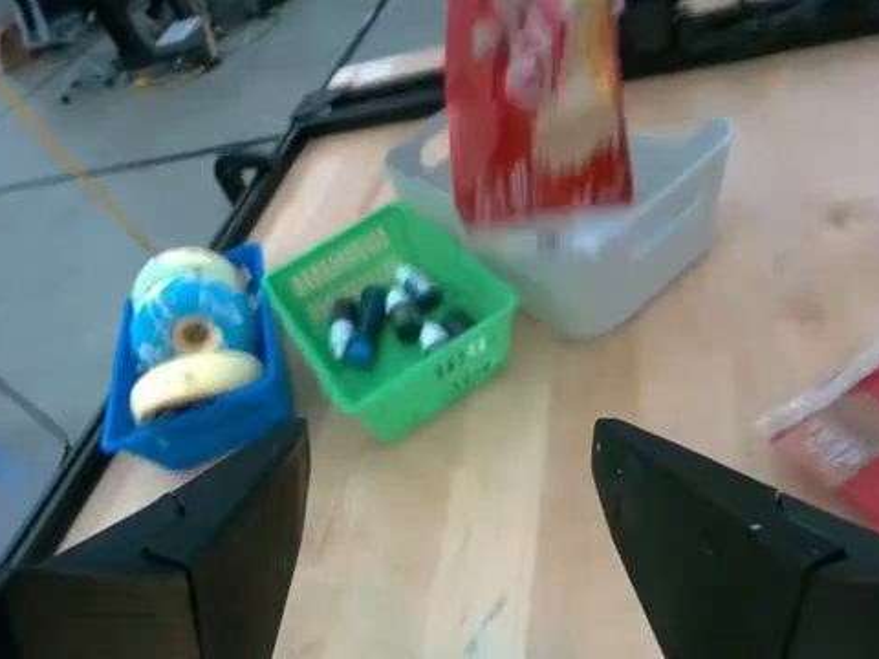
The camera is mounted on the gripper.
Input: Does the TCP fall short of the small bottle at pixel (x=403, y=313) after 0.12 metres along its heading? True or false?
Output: True.
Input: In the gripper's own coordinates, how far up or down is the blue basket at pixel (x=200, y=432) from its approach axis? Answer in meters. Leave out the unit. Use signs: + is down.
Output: 0.123
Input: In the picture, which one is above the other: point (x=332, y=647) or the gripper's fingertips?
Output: The gripper's fingertips.
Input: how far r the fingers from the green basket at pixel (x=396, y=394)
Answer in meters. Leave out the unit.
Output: 0.206
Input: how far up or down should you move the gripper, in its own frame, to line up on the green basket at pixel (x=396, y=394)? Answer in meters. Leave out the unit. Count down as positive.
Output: 0.082
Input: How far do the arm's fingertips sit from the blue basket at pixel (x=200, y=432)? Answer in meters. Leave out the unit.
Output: 0.283
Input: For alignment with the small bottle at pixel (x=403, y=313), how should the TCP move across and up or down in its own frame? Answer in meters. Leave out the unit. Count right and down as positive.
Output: (-0.005, 0.066)
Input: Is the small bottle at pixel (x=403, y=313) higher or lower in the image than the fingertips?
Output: Higher.
